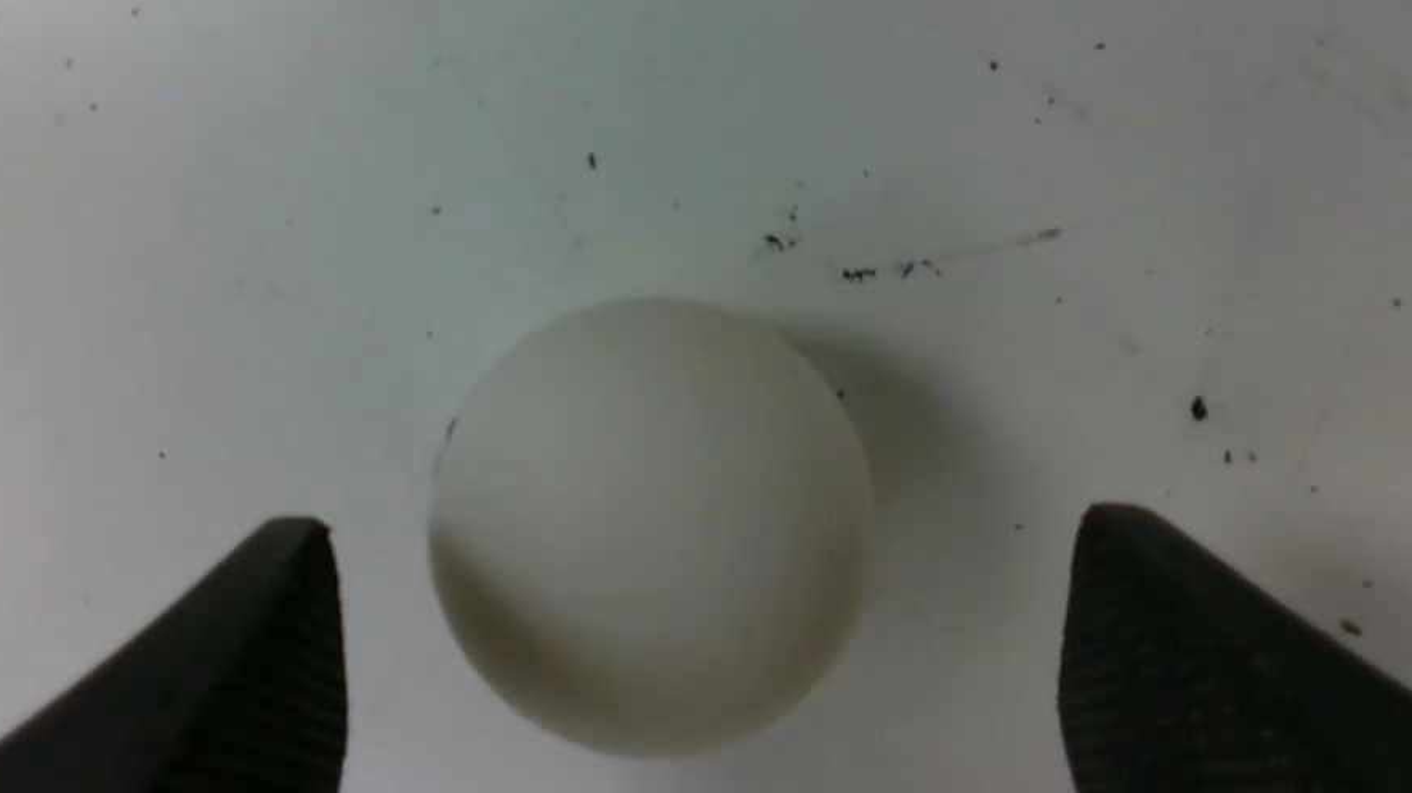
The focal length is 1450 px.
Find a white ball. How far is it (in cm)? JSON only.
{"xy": [651, 534], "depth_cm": 11.4}
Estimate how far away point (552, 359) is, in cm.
12.8
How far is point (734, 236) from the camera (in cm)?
15.0
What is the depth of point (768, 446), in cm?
11.8
